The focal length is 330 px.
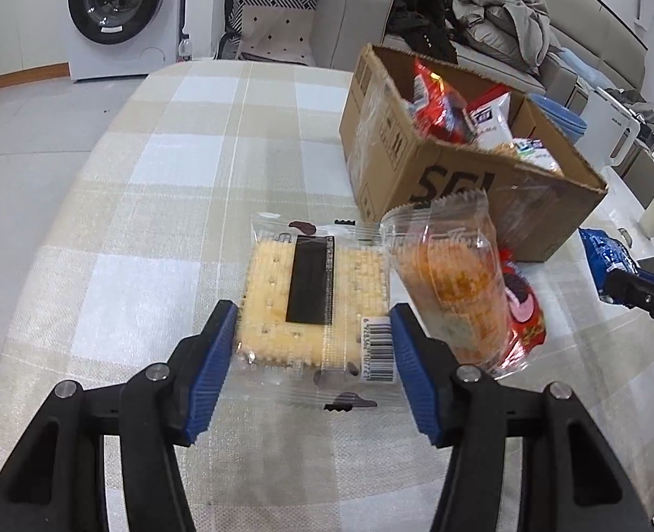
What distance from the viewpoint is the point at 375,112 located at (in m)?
0.265

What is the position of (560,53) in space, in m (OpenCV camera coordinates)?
(1.913, -1.598, 1.727)

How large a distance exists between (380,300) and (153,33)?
1966mm

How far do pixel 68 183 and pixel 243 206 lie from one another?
1.205 metres

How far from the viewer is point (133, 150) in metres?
0.305

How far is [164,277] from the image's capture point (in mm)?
228

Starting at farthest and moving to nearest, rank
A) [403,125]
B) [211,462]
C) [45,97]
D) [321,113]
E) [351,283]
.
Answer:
[45,97] > [321,113] > [403,125] > [211,462] > [351,283]

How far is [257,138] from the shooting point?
0.357 meters

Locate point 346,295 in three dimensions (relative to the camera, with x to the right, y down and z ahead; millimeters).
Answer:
(7, 11, 123)

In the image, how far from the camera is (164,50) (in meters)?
1.389

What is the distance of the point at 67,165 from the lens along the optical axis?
103.4cm

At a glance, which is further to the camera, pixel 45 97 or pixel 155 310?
pixel 45 97

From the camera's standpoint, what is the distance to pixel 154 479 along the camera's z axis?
46 mm

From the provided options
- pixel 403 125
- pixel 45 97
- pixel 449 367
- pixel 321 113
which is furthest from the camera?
pixel 45 97

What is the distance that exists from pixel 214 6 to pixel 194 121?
1655 mm

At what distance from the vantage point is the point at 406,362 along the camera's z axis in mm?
95

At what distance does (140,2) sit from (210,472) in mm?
1917

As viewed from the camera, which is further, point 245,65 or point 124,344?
point 245,65

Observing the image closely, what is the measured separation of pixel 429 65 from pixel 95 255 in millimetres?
383

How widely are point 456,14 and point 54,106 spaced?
2567 millimetres

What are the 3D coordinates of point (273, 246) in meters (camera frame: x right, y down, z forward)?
(-0.022, -0.008, 0.137)

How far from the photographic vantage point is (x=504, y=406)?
0.065 m

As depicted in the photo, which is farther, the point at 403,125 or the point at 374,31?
the point at 374,31
